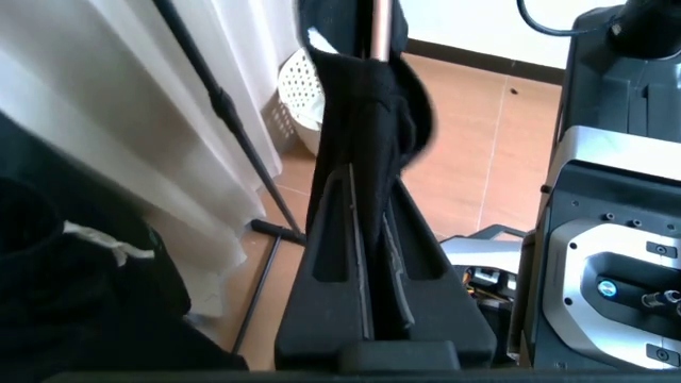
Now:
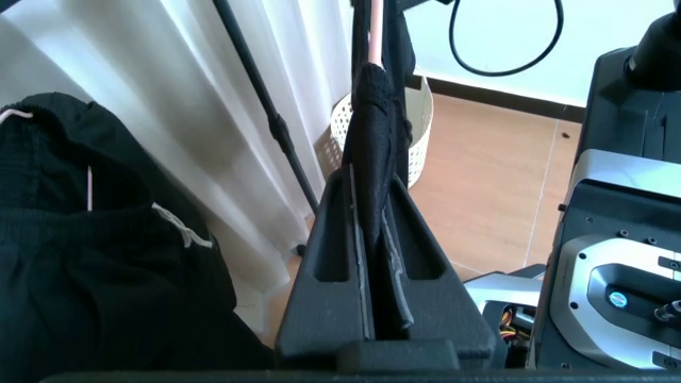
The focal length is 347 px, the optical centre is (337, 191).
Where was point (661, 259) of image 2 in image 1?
[648, 244]
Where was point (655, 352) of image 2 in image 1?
[648, 344]
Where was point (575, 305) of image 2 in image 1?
[569, 301]
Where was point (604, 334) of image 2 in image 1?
[599, 329]
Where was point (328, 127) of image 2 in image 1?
[275, 90]
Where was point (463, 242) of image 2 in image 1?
[420, 204]
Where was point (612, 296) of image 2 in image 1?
[602, 285]
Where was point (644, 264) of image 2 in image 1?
[633, 251]
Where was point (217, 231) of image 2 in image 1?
[159, 223]
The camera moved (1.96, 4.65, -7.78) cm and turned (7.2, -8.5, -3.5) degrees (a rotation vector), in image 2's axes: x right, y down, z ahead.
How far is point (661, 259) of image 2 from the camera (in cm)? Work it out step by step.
Match in image 1: (648, 244)
Lens distortion: small
With the camera's turn undone = (648, 244) rotated by (-7.2, 8.5, 3.5) degrees = (764, 328)
Shift in x = 764 - 661 = 103 px
Pixels from centre = 764 - 337 = 427 px
Depth = (focal length * move right - pixels from centre * move ahead) / shift = (347 * 1.96 - 427 * (-7.78)) / 103 = (680.12 - (-3322.06)) / 103 = 4002.18 / 103 = 38.9 cm
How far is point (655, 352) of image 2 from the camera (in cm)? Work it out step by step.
Match in image 1: (648, 344)
Lens distortion: small
With the camera's turn undone = (648, 344) rotated by (-7.2, 8.5, 3.5) degrees = (774, 459)
Shift in x = 774 - 655 = 119 px
Pixels from centre = 774 - 337 = 437 px
Depth = (focal length * move right - pixels from centre * move ahead) / shift = (347 * 1.96 - 437 * (-7.78)) / 119 = (680.12 - (-3399.86)) / 119 = 4079.98 / 119 = 34.3 cm
